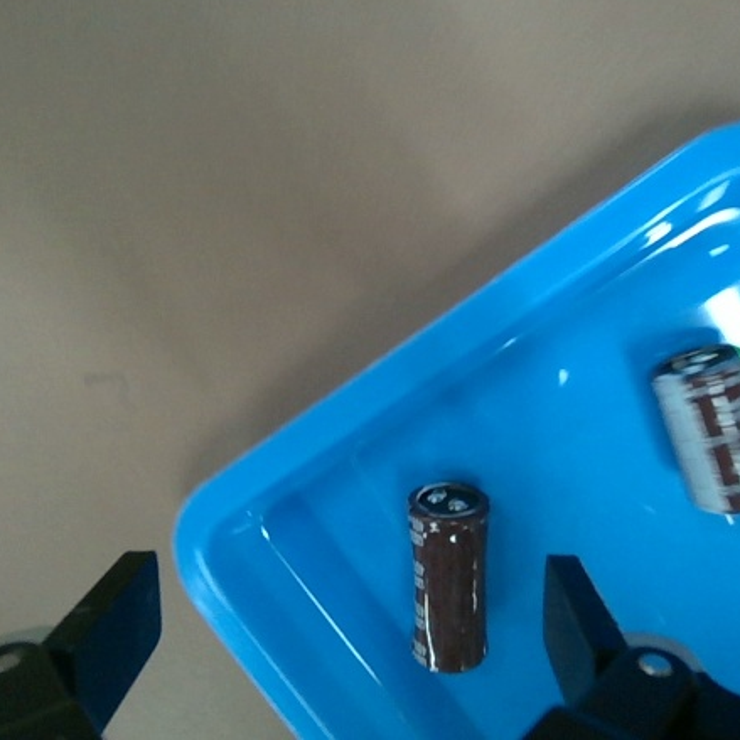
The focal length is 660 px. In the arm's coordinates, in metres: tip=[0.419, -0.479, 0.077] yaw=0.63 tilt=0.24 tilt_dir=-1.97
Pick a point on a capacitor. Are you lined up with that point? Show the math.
Capacitor: at (449, 511)
Spot straight below the gripper: (412, 460)
Error right in the picture ≈ 0.017 m
Error up in the picture ≈ -0.007 m
Picture right, in the arm's axes = (cos(yaw), sin(yaw)) = (cos(0.63), sin(0.63)) = (0.808, 0.589)
Picture up, in the arm's axes = (-sin(yaw), cos(yaw)) = (-0.589, 0.808)
Move = error right · picture right + error up · picture up = 0.017 · (0.808, 0.589) + (-0.007) · (-0.589, 0.808) = (0.018, 0.004) m
Target = tip + move = (0.419, -0.479) + (0.018, 0.004) = (0.437, -0.475) m
Length of the move = √(0.018² + 0.004²) = 0.018 m
Lined up (within 0.02 m)? 0.018 < 0.02, so yes
